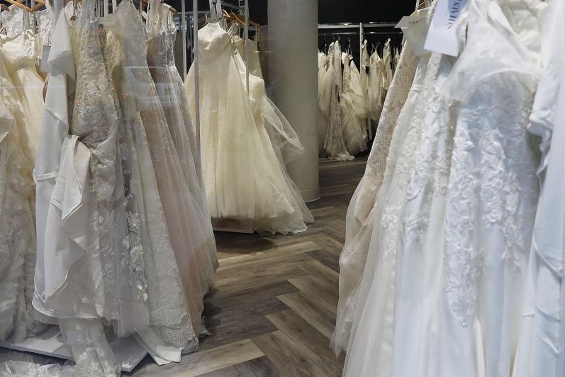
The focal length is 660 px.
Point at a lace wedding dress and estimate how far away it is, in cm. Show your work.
Position in the image: (368, 197)
Edge pixels: (334, 348), (405, 30)
Apparent size = sqrt((405 - 334)**2 + (348 - 30)**2) = 326 px
True size ~ 145.1 cm
Distance = focal length * true size / apparent size = 660 * 145.1 / 326 = 293.8 cm
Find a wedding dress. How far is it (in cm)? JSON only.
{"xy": [175, 155], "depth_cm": 332.1}
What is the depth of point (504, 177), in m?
1.804
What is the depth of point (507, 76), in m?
1.787
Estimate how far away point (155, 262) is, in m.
3.073
